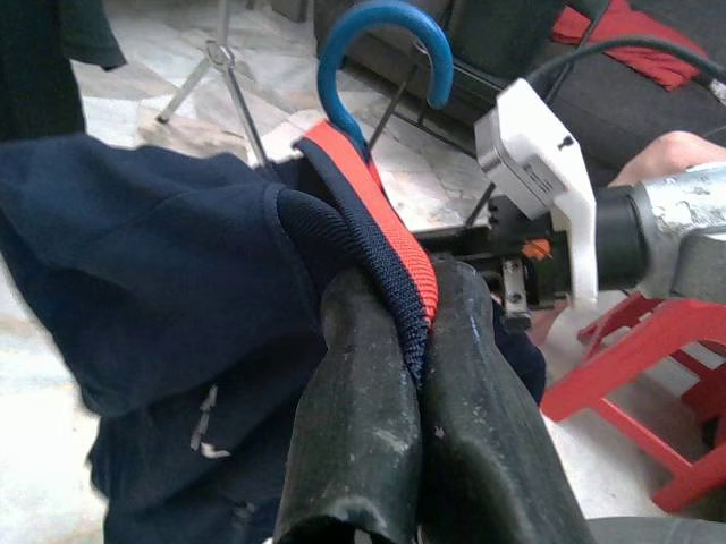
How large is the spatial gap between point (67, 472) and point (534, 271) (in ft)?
2.57

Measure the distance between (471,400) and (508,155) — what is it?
0.14 metres

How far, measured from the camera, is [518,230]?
205 mm

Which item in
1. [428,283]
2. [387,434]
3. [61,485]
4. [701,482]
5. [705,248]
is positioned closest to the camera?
[387,434]

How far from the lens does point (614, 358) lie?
2.840ft

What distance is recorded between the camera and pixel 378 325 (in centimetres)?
6.8

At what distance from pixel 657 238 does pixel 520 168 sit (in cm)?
7.5

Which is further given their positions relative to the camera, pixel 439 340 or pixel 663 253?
pixel 663 253

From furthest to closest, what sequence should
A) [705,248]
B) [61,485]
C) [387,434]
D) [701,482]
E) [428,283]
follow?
[701,482] → [61,485] → [705,248] → [428,283] → [387,434]

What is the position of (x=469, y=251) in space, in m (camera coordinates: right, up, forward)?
(0.049, 0.012, 0.219)

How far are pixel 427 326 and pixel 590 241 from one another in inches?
5.91

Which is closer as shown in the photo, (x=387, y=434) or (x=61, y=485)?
(x=387, y=434)

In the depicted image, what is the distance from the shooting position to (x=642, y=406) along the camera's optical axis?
1043mm

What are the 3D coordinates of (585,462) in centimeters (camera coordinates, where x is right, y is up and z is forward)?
(44.8, -38.0, 93.3)

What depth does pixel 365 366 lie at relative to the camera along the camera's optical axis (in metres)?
0.06

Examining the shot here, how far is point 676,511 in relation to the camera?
0.92 meters

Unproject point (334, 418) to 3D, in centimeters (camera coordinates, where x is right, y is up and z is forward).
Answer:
(-0.4, -1.8, 5.7)

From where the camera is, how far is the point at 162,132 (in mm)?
1227

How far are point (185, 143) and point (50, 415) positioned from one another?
0.75 m

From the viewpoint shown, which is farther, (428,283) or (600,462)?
(600,462)

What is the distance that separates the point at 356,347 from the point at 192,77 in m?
1.22

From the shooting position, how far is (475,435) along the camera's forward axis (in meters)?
0.06

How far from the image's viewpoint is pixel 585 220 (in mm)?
187
